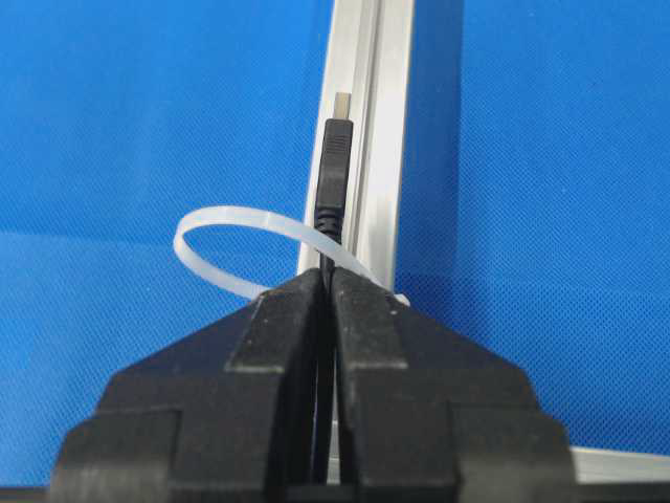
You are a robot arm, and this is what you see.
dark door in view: NO.
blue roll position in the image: No blue roll in view.
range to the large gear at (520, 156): Not visible.
small dark plug (x, y): (332, 167)
frame rail in view: YES.
